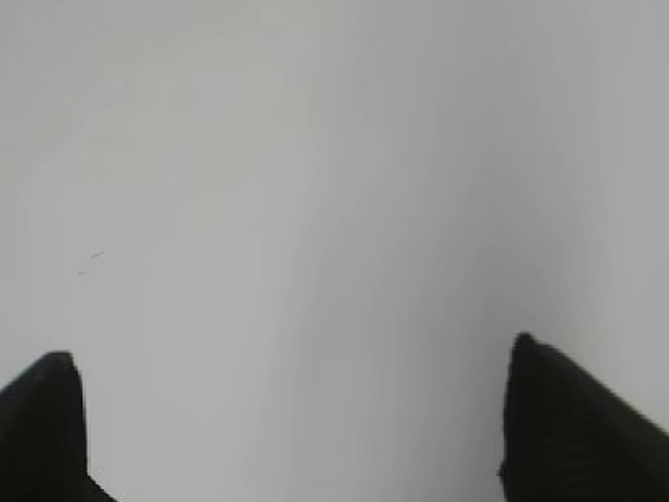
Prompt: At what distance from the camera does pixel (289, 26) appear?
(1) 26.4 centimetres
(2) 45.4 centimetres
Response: (2) 45.4 centimetres

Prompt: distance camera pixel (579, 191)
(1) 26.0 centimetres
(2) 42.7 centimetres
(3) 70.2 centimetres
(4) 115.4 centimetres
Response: (2) 42.7 centimetres

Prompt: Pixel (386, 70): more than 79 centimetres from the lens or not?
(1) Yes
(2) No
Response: (2) No

